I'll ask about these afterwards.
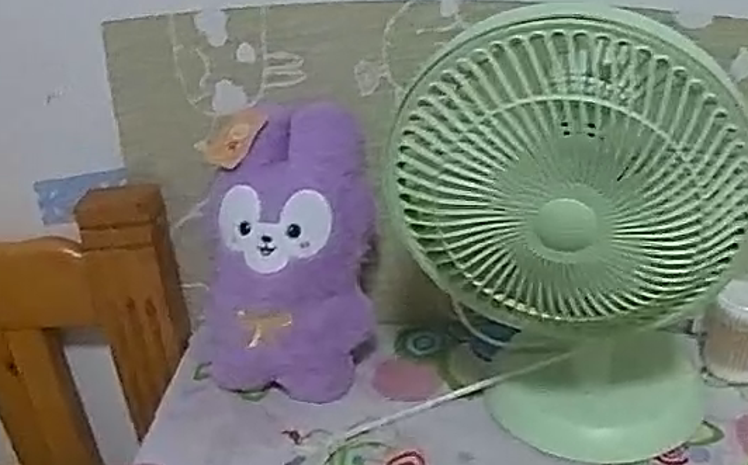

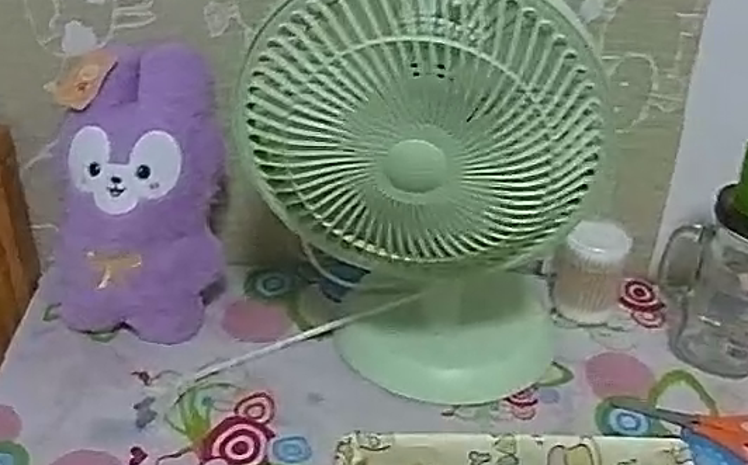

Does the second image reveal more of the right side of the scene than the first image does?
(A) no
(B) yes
B
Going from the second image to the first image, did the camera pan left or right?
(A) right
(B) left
B
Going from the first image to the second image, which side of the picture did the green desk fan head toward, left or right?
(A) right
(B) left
B
